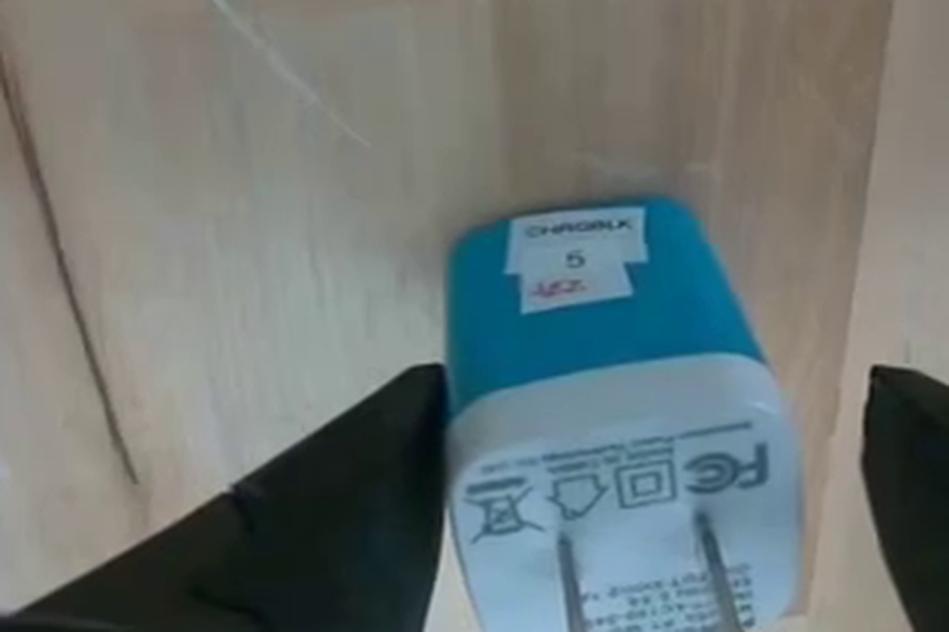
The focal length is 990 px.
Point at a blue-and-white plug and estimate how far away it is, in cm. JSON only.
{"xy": [610, 431], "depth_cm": 8.6}
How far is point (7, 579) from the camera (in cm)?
13.6
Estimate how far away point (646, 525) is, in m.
0.090
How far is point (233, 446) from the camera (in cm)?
12.9
